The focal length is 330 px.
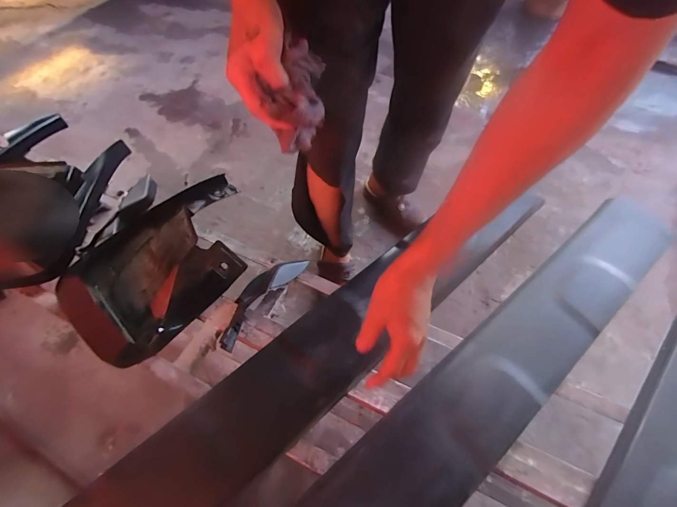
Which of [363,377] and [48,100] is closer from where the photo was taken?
[363,377]

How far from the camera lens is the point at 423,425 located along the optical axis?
1.462 feet

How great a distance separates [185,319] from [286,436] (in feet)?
0.81

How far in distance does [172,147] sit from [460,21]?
110.0 cm

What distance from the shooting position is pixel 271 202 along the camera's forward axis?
1162mm

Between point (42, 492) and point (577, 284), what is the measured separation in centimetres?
117.9

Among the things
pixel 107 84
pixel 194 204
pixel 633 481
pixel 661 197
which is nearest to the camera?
pixel 633 481

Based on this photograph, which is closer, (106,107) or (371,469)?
(371,469)

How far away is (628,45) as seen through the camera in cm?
25.4

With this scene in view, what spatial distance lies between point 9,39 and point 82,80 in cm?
54.9

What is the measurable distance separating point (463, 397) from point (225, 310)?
0.39 metres

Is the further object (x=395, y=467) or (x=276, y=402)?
(x=276, y=402)

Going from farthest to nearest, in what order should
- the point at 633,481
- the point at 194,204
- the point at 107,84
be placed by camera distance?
the point at 107,84 > the point at 194,204 > the point at 633,481

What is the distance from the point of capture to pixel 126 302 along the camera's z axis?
53.7 centimetres

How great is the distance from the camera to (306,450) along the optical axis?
1.507 ft

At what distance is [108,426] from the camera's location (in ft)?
2.48

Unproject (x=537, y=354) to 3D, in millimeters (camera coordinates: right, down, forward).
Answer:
(299, 152, 503)

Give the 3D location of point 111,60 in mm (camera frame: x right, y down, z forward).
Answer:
(-1107, -946, 1634)

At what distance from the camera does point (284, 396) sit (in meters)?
0.48

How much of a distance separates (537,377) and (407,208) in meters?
0.68

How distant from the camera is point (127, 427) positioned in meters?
0.74

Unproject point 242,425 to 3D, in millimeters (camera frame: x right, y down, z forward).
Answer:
(-132, 237, 461)

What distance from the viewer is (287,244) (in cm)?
104.2
